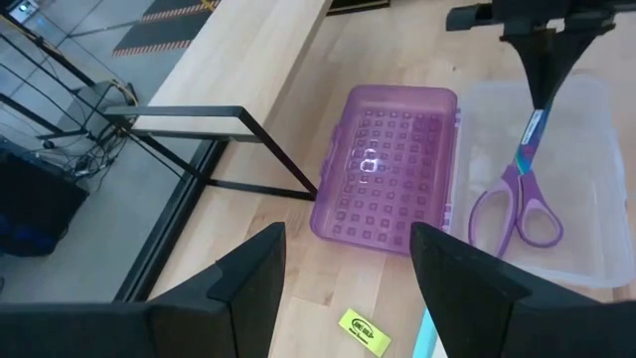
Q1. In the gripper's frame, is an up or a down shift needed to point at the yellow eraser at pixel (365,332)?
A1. Down.

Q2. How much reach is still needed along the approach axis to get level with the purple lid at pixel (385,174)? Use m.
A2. 0.269 metres.

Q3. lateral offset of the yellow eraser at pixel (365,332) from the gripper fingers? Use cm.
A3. 3.2 centimetres right.

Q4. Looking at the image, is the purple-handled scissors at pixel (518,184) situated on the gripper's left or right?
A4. Right.

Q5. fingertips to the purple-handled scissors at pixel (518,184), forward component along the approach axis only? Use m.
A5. 0.198 metres.

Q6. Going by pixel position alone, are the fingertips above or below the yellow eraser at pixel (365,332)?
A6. Above.

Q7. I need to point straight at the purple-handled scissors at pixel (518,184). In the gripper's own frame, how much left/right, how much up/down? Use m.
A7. 0.183 metres right / 0.054 metres down.

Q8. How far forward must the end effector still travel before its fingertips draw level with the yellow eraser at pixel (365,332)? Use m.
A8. 0.141 metres.

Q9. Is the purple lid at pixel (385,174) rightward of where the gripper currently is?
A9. Yes.

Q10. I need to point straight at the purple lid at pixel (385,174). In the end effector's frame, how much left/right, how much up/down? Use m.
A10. 0.066 metres right / 0.068 metres down.

